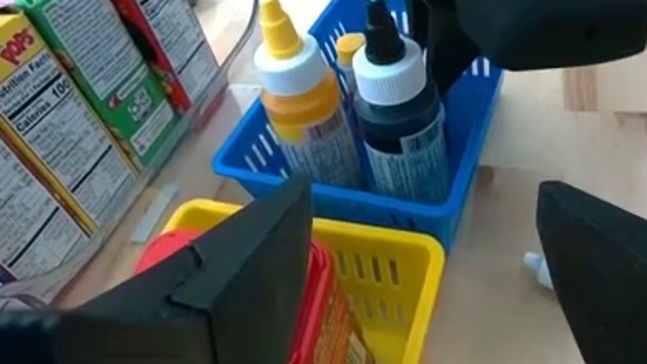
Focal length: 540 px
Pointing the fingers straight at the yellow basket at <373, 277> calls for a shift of 0.5 inches left and 3.0 inches down.
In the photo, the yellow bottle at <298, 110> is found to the left of the gripper.
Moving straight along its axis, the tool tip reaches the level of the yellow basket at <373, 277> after 3.0 inches.
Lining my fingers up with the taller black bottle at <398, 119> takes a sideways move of 0.1 inches left.
